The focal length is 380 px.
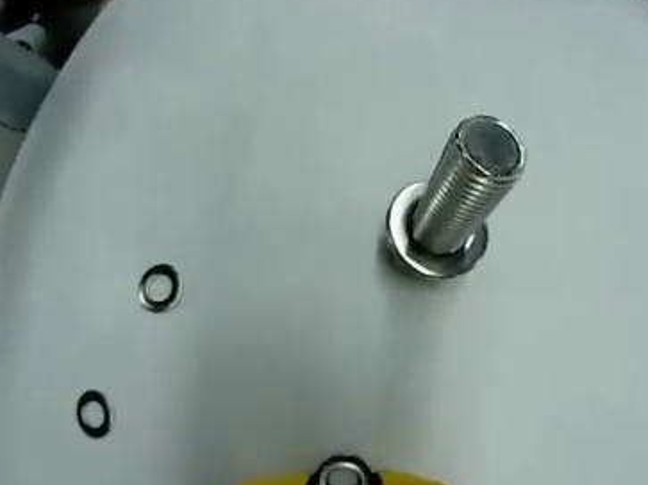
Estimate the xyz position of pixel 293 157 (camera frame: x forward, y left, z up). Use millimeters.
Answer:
(156, 12, 36)

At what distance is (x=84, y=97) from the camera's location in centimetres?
18.2

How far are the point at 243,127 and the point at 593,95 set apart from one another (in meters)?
0.20

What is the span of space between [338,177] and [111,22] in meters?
0.22

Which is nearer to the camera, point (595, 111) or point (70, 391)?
point (70, 391)

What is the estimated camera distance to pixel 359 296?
13.4cm

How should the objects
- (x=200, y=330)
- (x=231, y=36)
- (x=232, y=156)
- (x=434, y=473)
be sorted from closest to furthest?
(x=434, y=473) < (x=200, y=330) < (x=232, y=156) < (x=231, y=36)

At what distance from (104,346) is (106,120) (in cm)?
12.0

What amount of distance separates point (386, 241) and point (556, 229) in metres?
0.08

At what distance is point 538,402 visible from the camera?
11.7 cm

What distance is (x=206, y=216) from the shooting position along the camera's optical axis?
0.15 m

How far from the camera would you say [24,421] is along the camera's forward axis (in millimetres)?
116

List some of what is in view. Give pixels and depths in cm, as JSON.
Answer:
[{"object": "small washer", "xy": [345, 482], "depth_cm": 10.9}]

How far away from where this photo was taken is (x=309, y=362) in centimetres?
12.5

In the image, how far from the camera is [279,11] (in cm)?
19.7

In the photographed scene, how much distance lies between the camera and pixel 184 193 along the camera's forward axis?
0.497 ft

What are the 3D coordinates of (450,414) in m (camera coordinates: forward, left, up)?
(0.117, -0.045, -0.059)
